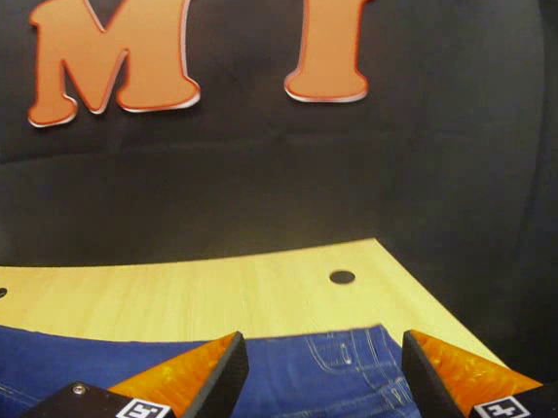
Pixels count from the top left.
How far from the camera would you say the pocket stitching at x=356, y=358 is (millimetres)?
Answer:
Roughly 387 millimetres.
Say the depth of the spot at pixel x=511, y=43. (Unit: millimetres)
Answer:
Roughly 502 millimetres.
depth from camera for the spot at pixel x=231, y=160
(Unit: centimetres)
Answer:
Roughly 60 centimetres.
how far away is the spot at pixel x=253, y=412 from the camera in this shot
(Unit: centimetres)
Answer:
Roughly 31 centimetres.
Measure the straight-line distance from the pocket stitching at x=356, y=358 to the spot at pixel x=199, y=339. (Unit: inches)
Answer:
Roughly 10 inches.
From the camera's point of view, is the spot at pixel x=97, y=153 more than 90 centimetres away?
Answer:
No.
